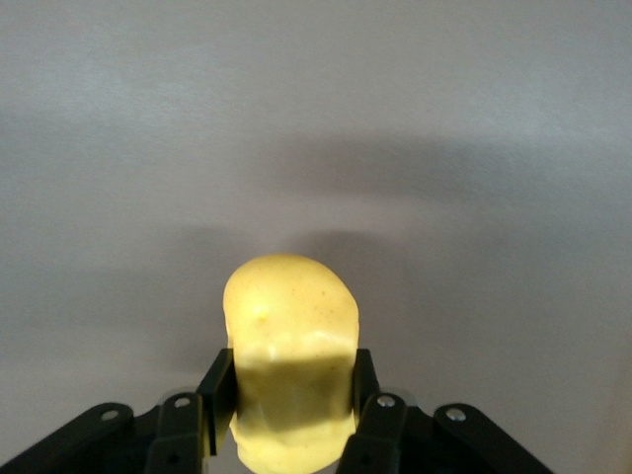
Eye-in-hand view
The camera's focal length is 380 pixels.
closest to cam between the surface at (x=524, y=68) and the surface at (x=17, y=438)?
surface at (x=524, y=68)

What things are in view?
A yellow potato-like object, two black gripper fingers with screws, and a grey surface.

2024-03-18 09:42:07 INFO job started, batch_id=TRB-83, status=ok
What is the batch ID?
The batch ID is TRB-83.

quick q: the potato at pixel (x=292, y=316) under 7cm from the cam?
Nope

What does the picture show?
A black gripper is holding a rounded yellow object, which looks like a potato, in front of a plain grey surface.

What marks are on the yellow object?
It has a few small dark specks near its top.

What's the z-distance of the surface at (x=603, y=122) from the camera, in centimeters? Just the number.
20.1

